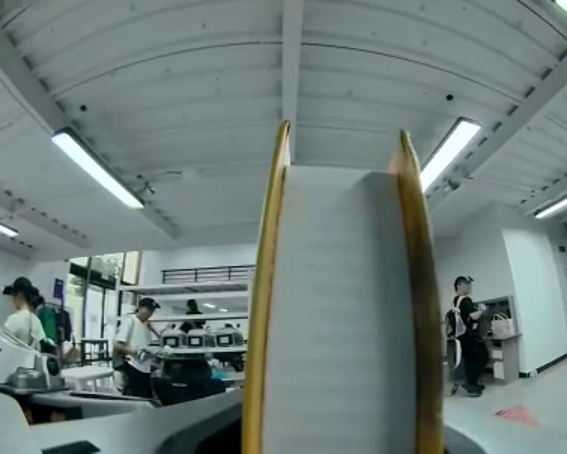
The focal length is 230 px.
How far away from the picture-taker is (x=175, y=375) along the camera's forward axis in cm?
113.3

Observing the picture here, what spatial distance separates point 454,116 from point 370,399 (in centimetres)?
248.3

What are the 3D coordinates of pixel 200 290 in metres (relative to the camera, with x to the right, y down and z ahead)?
(-1.138, 0.828, 2.970)

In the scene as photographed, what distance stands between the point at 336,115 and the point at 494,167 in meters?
2.188

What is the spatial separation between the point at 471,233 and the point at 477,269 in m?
0.672

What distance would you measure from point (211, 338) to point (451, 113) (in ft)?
11.765

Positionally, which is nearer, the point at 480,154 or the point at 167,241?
the point at 480,154

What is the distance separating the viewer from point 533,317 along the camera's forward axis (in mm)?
1963

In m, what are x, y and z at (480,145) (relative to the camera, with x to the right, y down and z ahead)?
(2.048, -0.999, 1.891)

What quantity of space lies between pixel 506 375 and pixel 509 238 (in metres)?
2.160

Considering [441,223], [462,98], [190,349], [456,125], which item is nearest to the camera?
[456,125]

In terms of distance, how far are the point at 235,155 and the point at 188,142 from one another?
45.9cm

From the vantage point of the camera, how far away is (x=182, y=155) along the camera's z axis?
226.4cm

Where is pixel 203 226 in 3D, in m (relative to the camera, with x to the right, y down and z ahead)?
(-1.263, -0.033, 3.626)

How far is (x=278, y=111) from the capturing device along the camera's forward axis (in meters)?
1.859

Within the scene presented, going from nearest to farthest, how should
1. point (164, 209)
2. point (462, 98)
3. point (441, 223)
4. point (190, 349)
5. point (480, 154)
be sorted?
point (462, 98) < point (480, 154) < point (190, 349) < point (164, 209) < point (441, 223)

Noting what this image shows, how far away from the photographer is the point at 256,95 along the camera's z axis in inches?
67.78

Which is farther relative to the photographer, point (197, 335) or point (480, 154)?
point (197, 335)

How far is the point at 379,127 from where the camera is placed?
6.381 feet

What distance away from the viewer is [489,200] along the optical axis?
2.807 m

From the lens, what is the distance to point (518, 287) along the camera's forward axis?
7.246ft

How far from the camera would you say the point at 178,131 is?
1.990 m

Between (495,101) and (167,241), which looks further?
(167,241)
